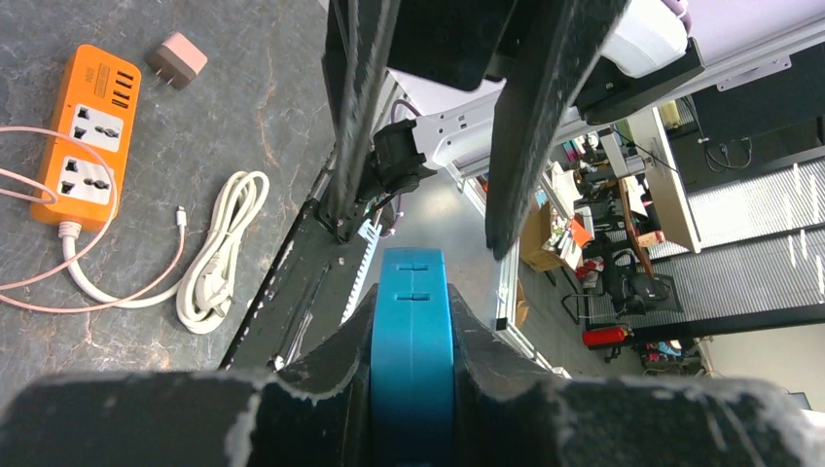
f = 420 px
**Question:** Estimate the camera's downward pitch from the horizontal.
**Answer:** approximately 35 deg

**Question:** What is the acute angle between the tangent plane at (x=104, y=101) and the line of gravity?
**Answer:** approximately 90 deg

